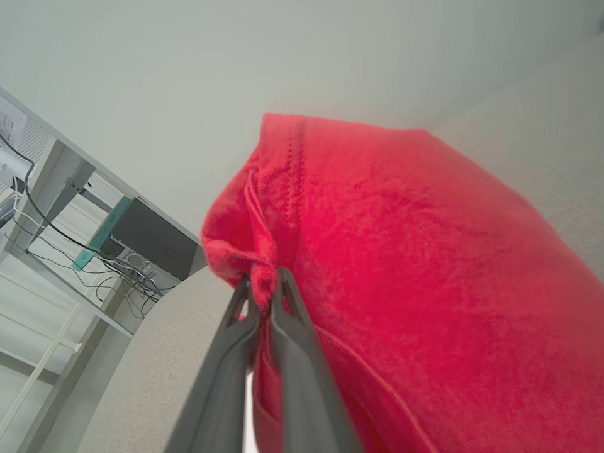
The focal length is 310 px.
The surface at 165,197 has a depth from the camera of 817 mm.
The camera sees the surface at 577,104 at a depth of 245 mm.
The surface at 145,285 appears at a camera distance of 1474 mm.
Between the surface at 451,134 and the surface at 194,218, the one more in the foreground is the surface at 451,134.
